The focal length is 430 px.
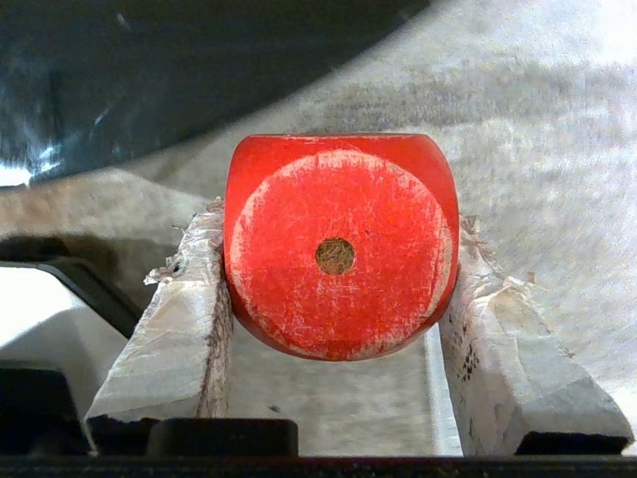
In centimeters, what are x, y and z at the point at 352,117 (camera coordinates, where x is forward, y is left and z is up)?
(63.8, -4.8, 18.0)

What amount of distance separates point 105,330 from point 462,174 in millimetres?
532

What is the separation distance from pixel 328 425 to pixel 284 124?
470 millimetres

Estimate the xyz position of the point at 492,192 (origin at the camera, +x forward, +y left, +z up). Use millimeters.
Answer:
(669, -265, 70)

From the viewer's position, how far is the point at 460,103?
0.654 meters

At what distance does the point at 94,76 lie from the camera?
1.682 feet

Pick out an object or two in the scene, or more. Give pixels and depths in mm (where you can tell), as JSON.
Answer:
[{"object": "black round table", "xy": [69, 79], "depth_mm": 512}, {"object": "red die", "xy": [340, 245]}]

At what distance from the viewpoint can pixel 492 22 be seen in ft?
2.130

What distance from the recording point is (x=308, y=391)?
666 millimetres

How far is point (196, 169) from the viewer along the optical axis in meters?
0.622

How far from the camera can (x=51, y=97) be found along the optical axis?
1.694ft

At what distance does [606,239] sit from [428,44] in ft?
1.357

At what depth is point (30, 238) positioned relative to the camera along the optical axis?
0.606 metres

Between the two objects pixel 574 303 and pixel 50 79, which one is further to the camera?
pixel 574 303

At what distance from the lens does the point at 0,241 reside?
0.602 meters

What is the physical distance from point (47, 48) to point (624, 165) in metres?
0.845

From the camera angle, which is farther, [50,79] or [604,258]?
[604,258]
